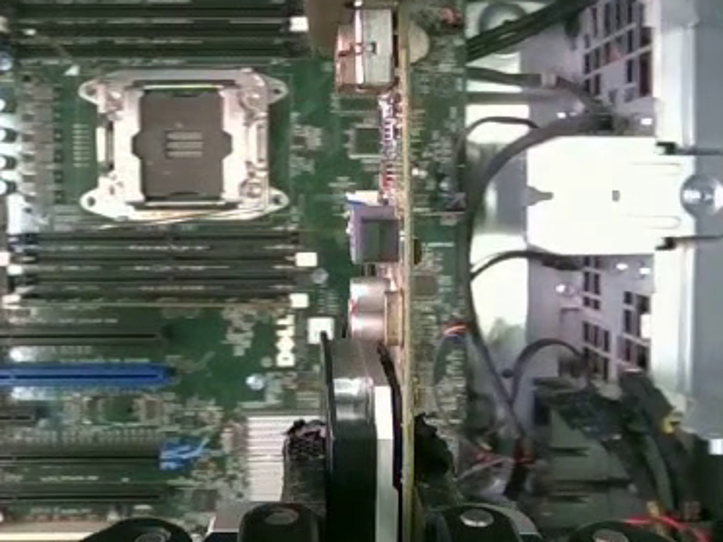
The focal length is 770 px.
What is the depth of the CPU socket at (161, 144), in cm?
38.3
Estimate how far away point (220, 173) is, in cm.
38.6
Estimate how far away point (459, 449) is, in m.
0.40
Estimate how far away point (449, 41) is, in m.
0.39
